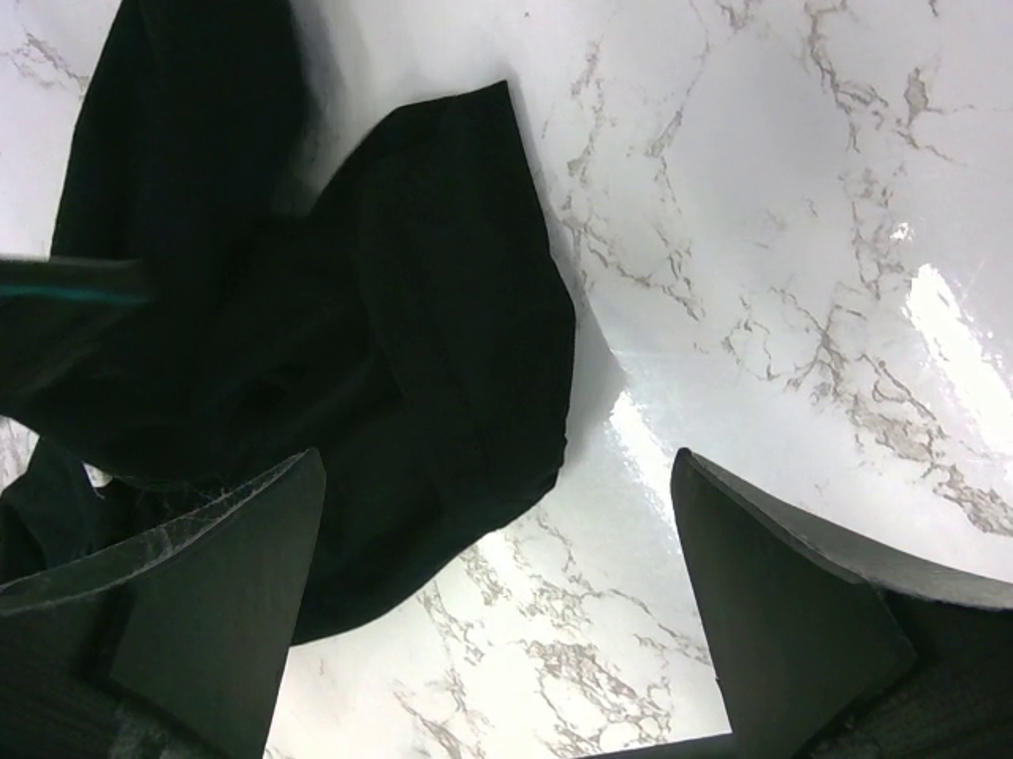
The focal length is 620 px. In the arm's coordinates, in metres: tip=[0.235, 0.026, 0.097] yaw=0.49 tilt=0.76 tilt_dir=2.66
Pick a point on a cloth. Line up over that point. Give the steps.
Cloth: at (385, 331)
Spot straight below the gripper: (611, 383)
Error right in the picture: about -0.078 m
Error up in the picture: about 0.017 m
Picture right, in the arm's axes = (cos(yaw), sin(yaw)) = (cos(0.49), sin(0.49)) = (0.882, 0.471)
Picture up, in the arm's axes = (-sin(yaw), cos(yaw)) = (-0.471, 0.882)
Move = error right * picture right + error up * picture up = -0.078 * (0.882, 0.471) + 0.017 * (-0.471, 0.882) = (-0.077, -0.022) m
Target = tip + move = (0.235, 0.026) + (-0.077, -0.022) = (0.158, 0.004) m
Length of the move = sqrt((-0.077)^2 + (-0.022)^2) = 0.080 m
Lined up before moving (within 0.02 m)? 0.080 >= 0.02, so no
